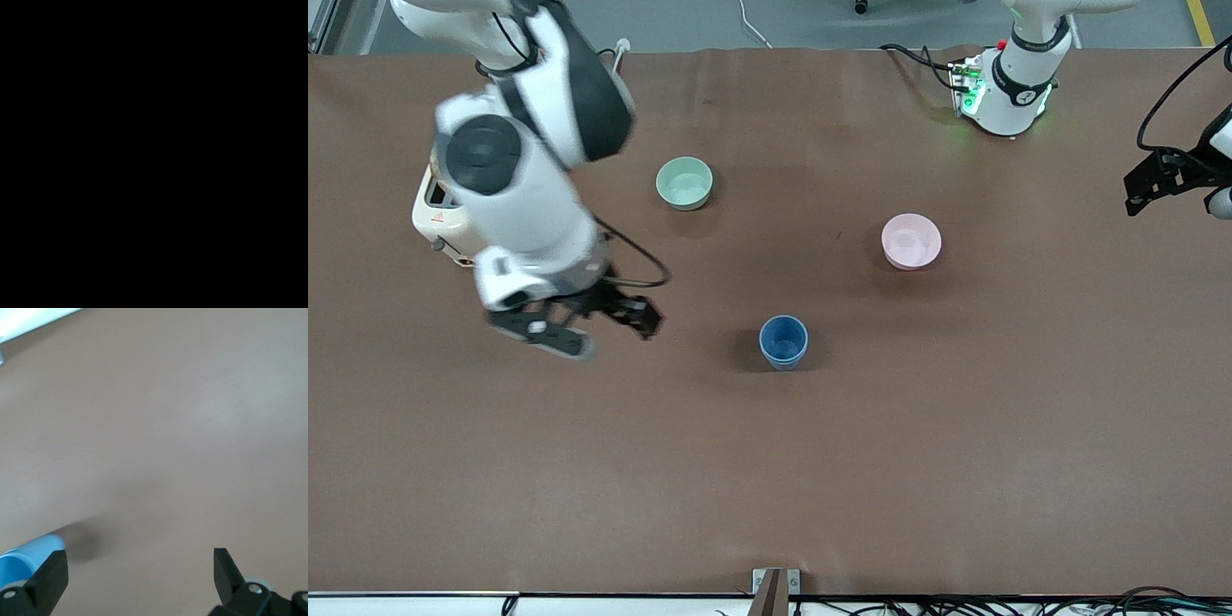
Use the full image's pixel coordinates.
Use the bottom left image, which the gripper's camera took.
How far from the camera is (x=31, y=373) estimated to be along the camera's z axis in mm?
498

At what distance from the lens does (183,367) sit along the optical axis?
0.479m

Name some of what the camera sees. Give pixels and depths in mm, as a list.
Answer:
- cup (11, 565): 411 mm

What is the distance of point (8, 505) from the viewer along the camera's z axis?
517 mm

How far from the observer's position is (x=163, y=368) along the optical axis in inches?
18.97

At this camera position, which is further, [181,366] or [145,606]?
[145,606]

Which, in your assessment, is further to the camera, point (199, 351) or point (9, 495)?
point (9, 495)

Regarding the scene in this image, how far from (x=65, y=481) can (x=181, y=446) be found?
246 mm

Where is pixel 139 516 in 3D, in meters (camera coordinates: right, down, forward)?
(-0.029, 0.110, 0.504)

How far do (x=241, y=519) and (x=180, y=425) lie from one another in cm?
22.3

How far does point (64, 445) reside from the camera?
1.649ft

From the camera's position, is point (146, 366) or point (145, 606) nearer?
point (146, 366)

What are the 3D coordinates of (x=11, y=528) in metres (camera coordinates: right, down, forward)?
(-0.298, 0.139, 0.520)

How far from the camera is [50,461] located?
506 millimetres

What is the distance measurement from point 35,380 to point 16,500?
250 millimetres

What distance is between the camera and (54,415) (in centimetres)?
50.0

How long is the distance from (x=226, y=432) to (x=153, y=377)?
17.8 cm

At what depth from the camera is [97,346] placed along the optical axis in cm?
48.6
